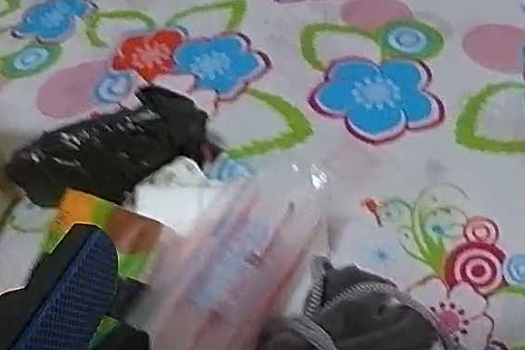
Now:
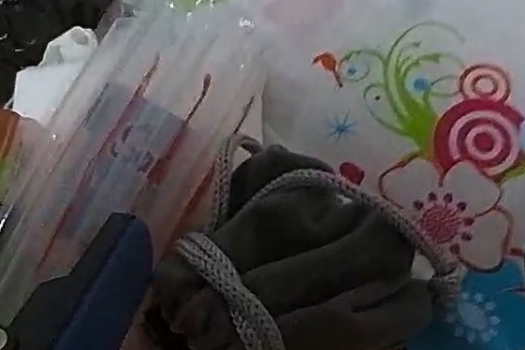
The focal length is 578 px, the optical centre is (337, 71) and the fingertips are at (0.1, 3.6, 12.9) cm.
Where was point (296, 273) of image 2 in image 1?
[367, 344]
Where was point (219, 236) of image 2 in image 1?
[318, 318]
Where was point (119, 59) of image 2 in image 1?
[237, 193]
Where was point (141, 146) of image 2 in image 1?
[248, 247]
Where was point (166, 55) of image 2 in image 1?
[263, 191]
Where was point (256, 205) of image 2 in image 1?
[343, 301]
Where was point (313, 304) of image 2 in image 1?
out of view
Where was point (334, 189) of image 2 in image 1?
[391, 295]
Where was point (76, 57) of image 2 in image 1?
[190, 182]
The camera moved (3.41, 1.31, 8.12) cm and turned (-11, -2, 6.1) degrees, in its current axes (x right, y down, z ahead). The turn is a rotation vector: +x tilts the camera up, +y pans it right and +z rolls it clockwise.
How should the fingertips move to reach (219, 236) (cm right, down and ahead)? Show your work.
Match in image 1: (318, 318)
Lens distortion: large, but it mostly cancels out here
With the camera's turn undone = (318, 318) rotated by (11, 2, -6.1) degrees = (358, 195)
Shift in x = 358 - 219 = 139 px
Pixels from centre = 358 - 337 = 21 px
Depth = (focal length * move right - pixels from centre * move ahead) / shift = (578 * 3.41 - 21 * 8.12) / 139 = (1970.98 - 170.52) / 139 = 1800.46 / 139 = 13.0 cm
Right of the camera: about -2.8 cm
Down from the camera: about 3.9 cm
Offset = (right, down, depth) - fingertips = (-2.8, 3.9, 13.0) - (0.1, 3.6, 12.9) = (-2.9, 0.3, 0.1) cm
If I closed now, would that point be between the fingertips? maybe
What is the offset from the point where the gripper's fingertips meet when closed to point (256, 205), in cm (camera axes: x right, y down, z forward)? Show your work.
Match in image 1: (343, 301)
Lens distortion: large, but it mostly cancels out here
With the camera's turn undone = (343, 301) rotated by (11, 2, -6.1) degrees = (380, 178)
Shift in x = 380 - 256 = 124 px
Pixels from centre = 380 - 337 = 43 px
Depth = (focal length * move right - pixels from centre * move ahead) / shift = (578 * 3.41 - 43 * 8.12) / 124 = (1970.98 - 349.16) / 124 = 1621.82 / 124 = 13.1 cm
Right of the camera = (x - centre x) * depth / focal length = (256 - 337) * 13.1 / 578 = -1.8 cm
Down from the camera = (y - centre y) * depth / focal length = (205 - 71) * 13.1 / 578 = 3.0 cm
Offset = (right, down, depth) - fingertips = (-1.8, 3.0, 13.1) - (0.1, 3.6, 12.9) = (-1.9, -0.6, 0.2) cm
If I closed now, would that point be between the fingertips? yes
